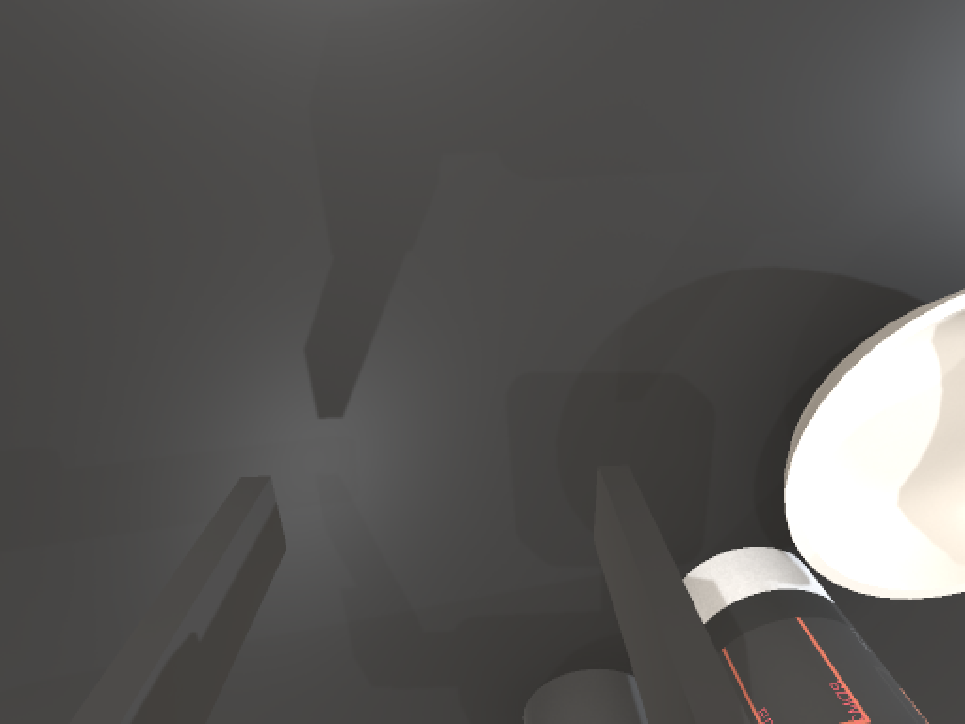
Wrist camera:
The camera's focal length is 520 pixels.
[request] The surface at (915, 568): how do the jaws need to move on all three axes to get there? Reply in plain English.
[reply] 11.9 centimetres right, 3.0 centimetres down and 1.1 centimetres forward in the hand's frame.
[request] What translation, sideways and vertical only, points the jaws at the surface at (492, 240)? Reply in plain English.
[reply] 1.2 centimetres right and 5.0 centimetres up in the end effector's frame.
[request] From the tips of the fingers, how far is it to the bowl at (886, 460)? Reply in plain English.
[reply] roughly 11.5 centimetres
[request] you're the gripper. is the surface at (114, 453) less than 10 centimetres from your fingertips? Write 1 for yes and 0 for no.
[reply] 1
